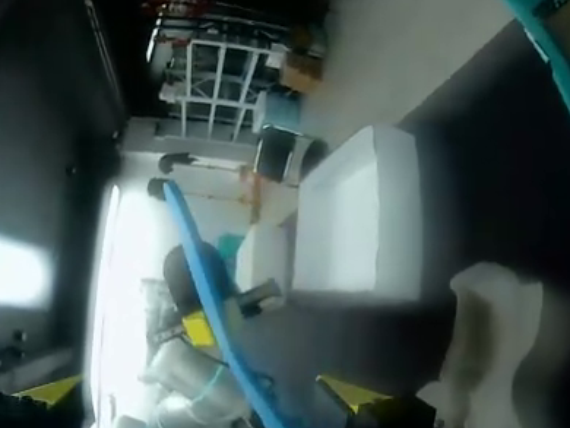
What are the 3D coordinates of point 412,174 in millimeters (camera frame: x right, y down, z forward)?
(228, -75, 511)

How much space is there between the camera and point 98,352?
366.4cm

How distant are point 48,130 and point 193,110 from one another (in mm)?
2231

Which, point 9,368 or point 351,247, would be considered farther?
point 9,368

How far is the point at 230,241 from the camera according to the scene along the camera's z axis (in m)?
1.938

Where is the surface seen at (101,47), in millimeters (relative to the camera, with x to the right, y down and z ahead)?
(-2223, -2390, 3192)

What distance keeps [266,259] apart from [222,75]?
346.5cm

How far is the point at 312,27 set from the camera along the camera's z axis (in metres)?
2.997

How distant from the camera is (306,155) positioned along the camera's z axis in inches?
67.30

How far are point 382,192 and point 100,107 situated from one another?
488.6 centimetres

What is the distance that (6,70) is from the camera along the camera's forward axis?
72.85 inches

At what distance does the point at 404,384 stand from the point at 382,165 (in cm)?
35.9

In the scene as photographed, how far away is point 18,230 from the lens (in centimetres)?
262.1

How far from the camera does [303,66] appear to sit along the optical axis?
2.992 m

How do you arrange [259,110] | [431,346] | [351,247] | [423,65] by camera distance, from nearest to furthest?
1. [431,346]
2. [351,247]
3. [423,65]
4. [259,110]

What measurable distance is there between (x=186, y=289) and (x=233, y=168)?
184.45 inches

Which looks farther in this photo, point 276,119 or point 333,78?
point 276,119

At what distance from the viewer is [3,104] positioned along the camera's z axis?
196.5cm

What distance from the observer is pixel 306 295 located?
0.940 metres

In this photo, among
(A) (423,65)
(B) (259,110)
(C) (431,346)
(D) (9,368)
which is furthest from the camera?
(B) (259,110)

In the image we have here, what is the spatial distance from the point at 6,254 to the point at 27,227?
1.965 meters

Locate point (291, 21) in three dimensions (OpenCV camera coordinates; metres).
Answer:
(0.218, -2.197, 3.040)
